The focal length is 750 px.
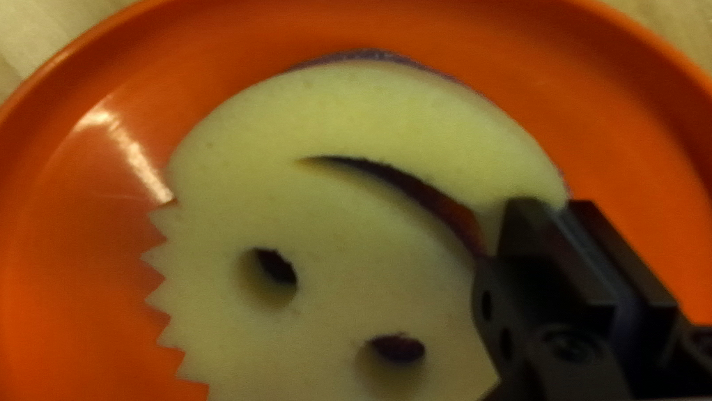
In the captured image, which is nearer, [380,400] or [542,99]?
[380,400]

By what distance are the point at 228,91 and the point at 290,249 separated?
54mm

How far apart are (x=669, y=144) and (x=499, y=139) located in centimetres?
8.2

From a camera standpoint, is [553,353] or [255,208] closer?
[553,353]

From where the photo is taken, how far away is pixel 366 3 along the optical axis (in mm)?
189

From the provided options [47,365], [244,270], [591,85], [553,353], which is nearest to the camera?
[553,353]

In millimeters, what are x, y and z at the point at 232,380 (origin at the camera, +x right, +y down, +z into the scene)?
(-32, 47, 188)

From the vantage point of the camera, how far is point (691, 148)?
20.9cm

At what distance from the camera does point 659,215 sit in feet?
0.728

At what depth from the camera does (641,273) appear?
0.130m

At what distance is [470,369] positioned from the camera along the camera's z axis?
172mm

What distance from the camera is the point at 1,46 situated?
191mm

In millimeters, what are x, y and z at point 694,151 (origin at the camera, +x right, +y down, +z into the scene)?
(86, -12, 209)

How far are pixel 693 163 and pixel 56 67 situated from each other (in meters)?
0.165

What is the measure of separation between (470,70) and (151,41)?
82 mm

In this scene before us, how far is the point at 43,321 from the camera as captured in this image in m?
0.223

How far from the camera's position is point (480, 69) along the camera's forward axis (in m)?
0.201

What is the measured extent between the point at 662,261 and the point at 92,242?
16.6cm

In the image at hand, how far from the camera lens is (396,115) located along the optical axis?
0.492 feet

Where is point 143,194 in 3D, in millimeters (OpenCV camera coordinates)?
(-61, -2, 208)

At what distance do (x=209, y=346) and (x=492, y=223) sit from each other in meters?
0.078

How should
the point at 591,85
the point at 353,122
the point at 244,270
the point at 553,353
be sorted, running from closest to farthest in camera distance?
the point at 553,353, the point at 353,122, the point at 244,270, the point at 591,85

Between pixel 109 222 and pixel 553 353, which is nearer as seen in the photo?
pixel 553 353
